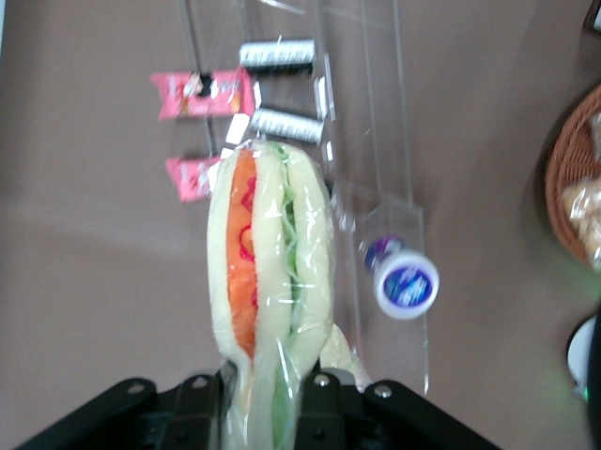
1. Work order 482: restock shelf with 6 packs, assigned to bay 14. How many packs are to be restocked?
6 packs
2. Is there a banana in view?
No, there is no banana in view.
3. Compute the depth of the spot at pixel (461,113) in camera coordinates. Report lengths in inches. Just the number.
19.9
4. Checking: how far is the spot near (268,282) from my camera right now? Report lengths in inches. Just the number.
5.1
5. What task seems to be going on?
The robot seems to be picking up or placing a packaged food item above a clear rack of goods.
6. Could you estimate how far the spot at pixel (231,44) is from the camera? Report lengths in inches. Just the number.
19.1
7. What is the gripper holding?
It is holding a sandwich in clear plastic wrap.
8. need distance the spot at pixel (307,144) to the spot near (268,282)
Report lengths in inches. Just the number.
11.0
